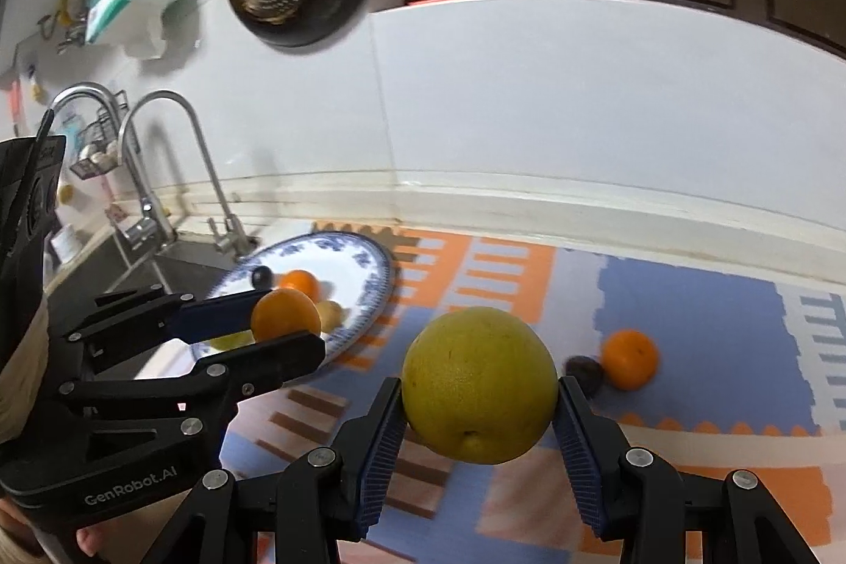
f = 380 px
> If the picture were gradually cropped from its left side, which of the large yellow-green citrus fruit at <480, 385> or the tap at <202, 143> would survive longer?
the large yellow-green citrus fruit
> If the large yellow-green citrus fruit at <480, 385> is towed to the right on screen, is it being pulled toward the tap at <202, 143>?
no
